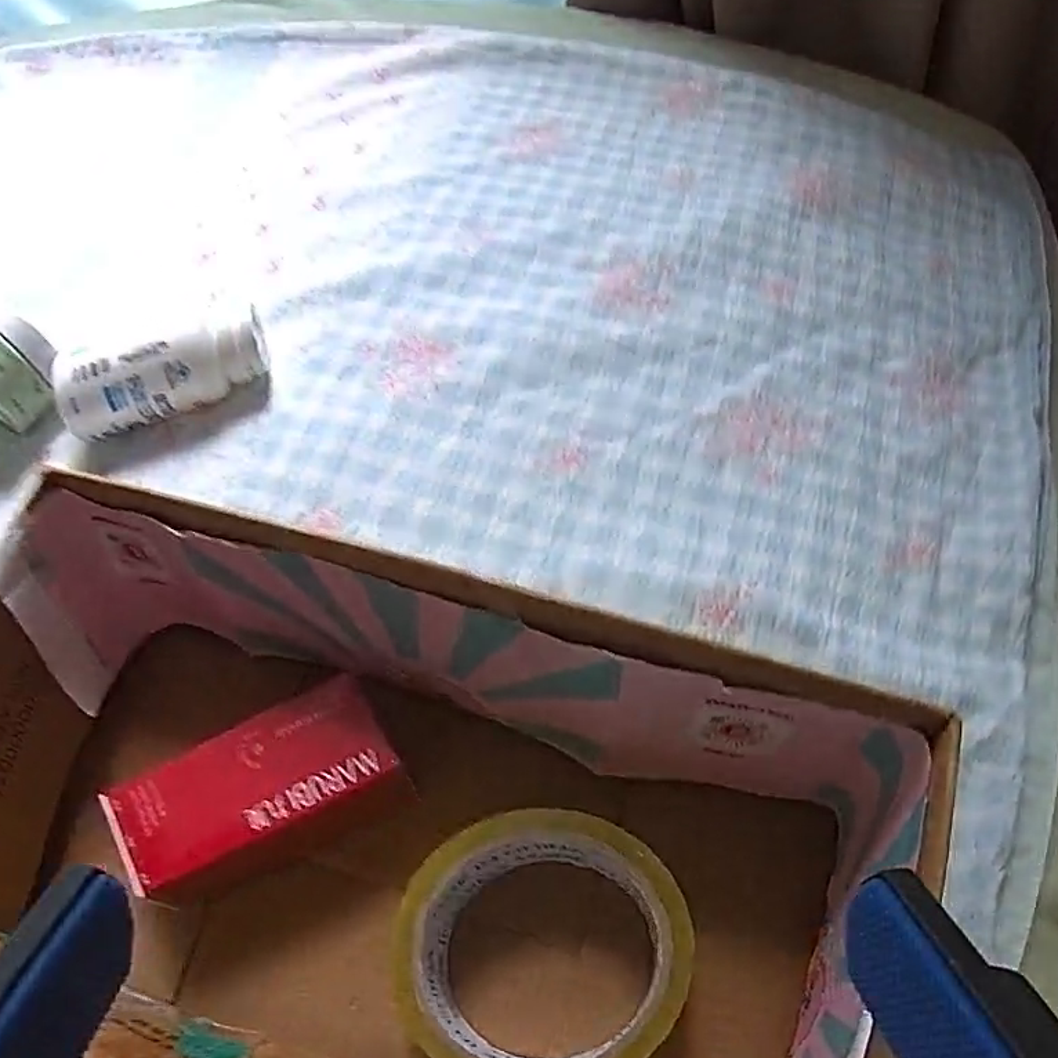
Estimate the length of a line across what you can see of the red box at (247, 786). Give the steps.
Real size ≈ 5.0 cm
Endpoints: (221, 734), (284, 861)
Size in the image = sqrt((284 - 221)^2 + (861 - 734)^2) = 142 px
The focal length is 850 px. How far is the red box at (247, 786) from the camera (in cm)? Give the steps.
Depth = focal length * real size / size in the image = 850 * 5.0 / 142 = 29.9 cm
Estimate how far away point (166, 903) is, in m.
0.279
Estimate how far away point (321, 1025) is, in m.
0.282
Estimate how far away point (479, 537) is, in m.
0.361
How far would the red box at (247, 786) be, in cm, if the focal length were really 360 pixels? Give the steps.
Depth = focal length * real size / size in the image = 360 * 5.0 / 142 = 12.7 cm
